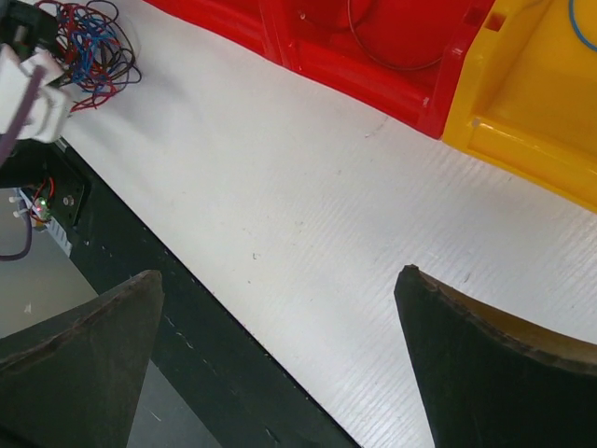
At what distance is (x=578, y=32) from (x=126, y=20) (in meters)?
0.39

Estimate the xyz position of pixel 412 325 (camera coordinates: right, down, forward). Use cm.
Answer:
(3.7, 3.3, 13.3)

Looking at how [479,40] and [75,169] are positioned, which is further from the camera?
[75,169]

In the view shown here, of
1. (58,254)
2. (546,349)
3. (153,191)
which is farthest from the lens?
(58,254)

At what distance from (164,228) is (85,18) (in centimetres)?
21.5

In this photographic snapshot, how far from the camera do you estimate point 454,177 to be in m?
0.27

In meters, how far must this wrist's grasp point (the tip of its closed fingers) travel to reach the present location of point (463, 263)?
0.17

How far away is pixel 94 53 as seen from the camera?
1.252 feet

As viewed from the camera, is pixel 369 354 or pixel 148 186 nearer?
pixel 369 354

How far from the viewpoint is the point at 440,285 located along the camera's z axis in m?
0.12

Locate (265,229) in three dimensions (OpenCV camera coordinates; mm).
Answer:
(-29, 4, 348)

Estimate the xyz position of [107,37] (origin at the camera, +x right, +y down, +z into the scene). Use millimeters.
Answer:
(-189, -184, 389)

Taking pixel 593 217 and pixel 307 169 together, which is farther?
pixel 307 169

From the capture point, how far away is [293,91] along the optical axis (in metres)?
0.32

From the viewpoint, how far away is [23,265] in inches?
23.08

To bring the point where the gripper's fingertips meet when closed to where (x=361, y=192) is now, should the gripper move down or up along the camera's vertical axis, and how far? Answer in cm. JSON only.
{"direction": "up", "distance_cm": 4.2}

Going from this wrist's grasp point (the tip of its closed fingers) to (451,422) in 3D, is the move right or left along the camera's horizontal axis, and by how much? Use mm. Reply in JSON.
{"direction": "right", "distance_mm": 47}

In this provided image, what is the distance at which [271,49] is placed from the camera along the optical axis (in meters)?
0.28

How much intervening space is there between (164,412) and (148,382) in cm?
3.9

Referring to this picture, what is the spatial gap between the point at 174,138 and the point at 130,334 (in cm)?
30.6

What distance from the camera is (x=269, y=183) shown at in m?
0.34

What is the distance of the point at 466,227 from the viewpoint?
0.876 feet

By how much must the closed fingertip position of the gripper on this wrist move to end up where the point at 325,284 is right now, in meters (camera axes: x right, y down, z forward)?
(0.028, 0.029, 0.177)

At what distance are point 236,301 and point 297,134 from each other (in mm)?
164

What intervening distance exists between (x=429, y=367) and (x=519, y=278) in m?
0.17

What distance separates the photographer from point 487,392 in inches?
3.37

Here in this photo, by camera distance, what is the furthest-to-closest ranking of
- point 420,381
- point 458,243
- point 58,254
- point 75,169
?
point 58,254 > point 75,169 > point 458,243 > point 420,381
